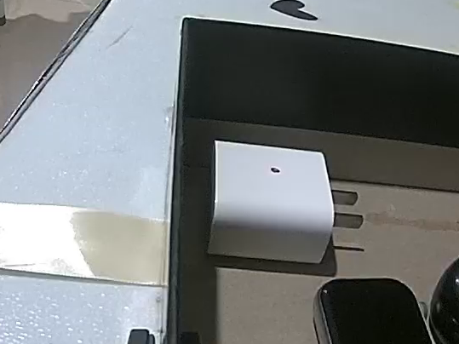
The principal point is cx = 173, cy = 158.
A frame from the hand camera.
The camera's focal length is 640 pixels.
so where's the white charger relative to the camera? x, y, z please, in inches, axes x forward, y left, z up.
(8.3, -1.3, -0.1)
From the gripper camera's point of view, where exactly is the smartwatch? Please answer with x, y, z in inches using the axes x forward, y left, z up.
(7.5, -2.6, -1.7)
